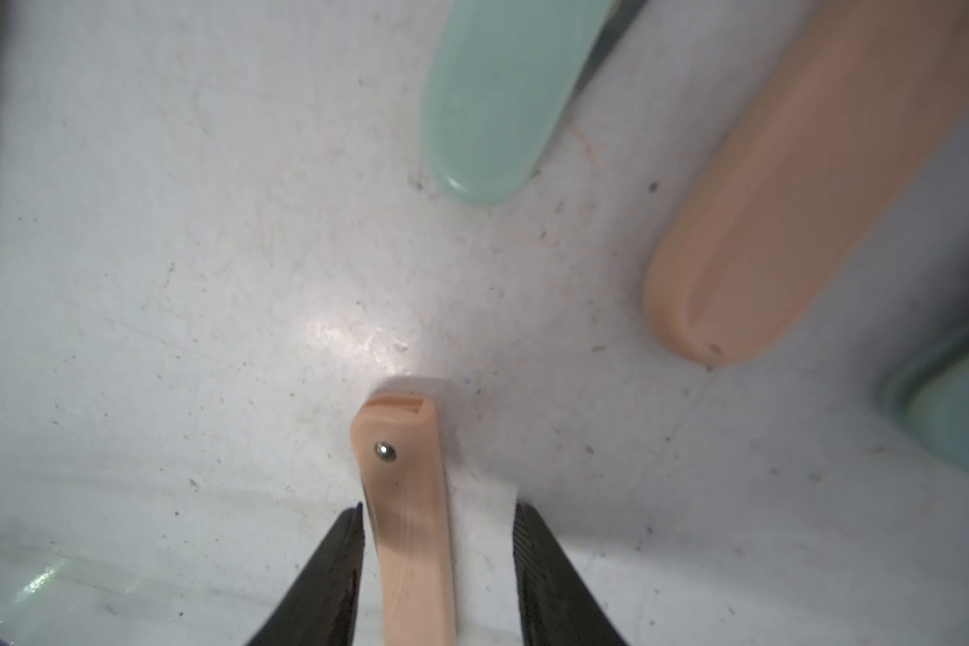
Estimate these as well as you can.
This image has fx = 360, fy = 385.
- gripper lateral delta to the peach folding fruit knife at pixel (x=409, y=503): Left: 0.7 cm
